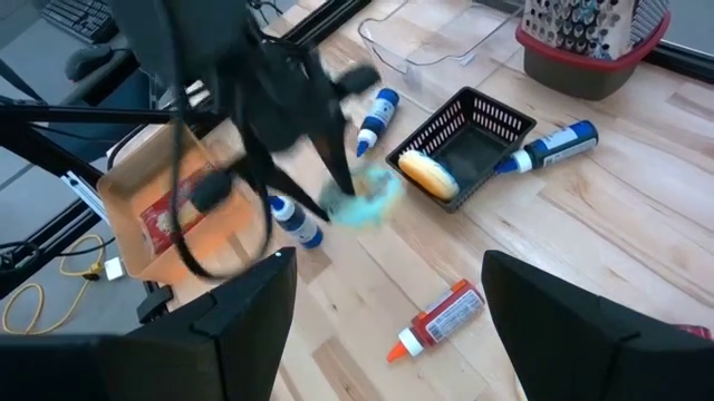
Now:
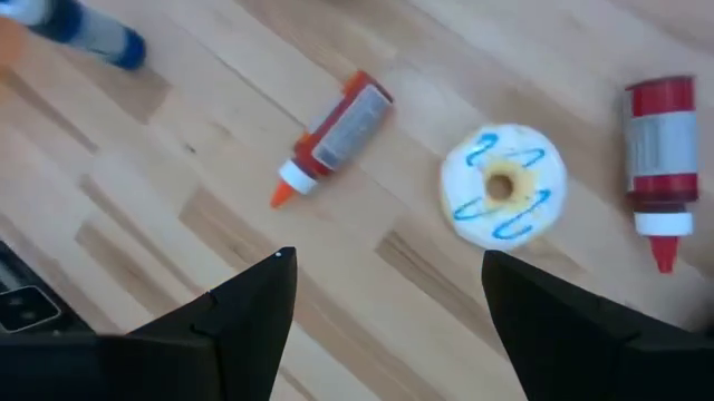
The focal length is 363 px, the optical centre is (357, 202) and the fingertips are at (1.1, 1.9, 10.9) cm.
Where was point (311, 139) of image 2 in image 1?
[427, 317]
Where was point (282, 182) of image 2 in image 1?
[399, 343]
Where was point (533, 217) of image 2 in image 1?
out of view
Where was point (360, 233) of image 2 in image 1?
[447, 397]
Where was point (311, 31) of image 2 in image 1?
[432, 249]
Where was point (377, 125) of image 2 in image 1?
[472, 317]
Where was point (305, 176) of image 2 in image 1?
[417, 342]
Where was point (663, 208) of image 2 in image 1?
out of view
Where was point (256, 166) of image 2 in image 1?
[378, 329]
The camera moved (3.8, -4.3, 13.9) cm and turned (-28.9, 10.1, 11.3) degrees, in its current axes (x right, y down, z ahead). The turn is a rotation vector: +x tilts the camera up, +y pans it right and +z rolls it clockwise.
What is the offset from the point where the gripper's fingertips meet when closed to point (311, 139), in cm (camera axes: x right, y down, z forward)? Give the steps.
Same point in image 1: (427, 317)
Lens distortion: small
Corrected for the turn = (427, 317) rotated by (28.9, -10.1, -11.3) degrees = (363, 121)
Shift in x = 363 − 311 = 52 px
Pixels from centre = 363 − 357 = 6 px
Depth = (focal length × move right − pixels from centre × move ahead) ÷ shift = (363 × 3.8 − 6 × 13.9) ÷ 52 = (1379.4 − 83.4) ÷ 52 = 1296 ÷ 52 = 24.9 cm
Right of the camera = (x − centre x) × depth ÷ focal length = (311 − 357) × 24.9 ÷ 363 = -3.2 cm
Down from the camera = (y − centre y) × depth ÷ focal length = (139 − 202) × 24.9 ÷ 363 = -4.3 cm
Offset = (right, down, depth) − fingertips = (-3.2, -4.3, 24.9) − (1.1, 1.9, 10.9) = (-4.3, -6.2, 14.0) cm
If I closed now, would that point be between the fingertips? no
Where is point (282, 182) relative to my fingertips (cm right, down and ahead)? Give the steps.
Same point in image 1: (399, 343)
Lens distortion: small
Corrected for the turn = (399, 343) rotated by (28.9, -10.1, -11.3) degrees = (341, 150)
Shift in x = 341 − 282 = 59 px
Pixels from centre = 341 − 357 = -16 px
Depth = (focal length × move right − pixels from centre × move ahead) ÷ shift = (363 × 3.8 − (-16) × 13.9) ÷ 59 = (1379.4 − (-222.4)) ÷ 59 = 1601.8 ÷ 59 = 27.1 cm
Right of the camera = (x − centre x) × depth ÷ focal length = (282 − 357) × 27.1 ÷ 363 = -5.6 cm
Down from the camera = (y − centre y) × depth ÷ focal length = (182 − 202) × 27.1 ÷ 363 = -1.5 cm
Offset = (right, down, depth) − fingertips = (-5.6, -1.5, 27.1) − (1.1, 1.9, 10.9) = (-6.7, -3.4, 16.2) cm
If I closed now, would that point be between the fingertips? no
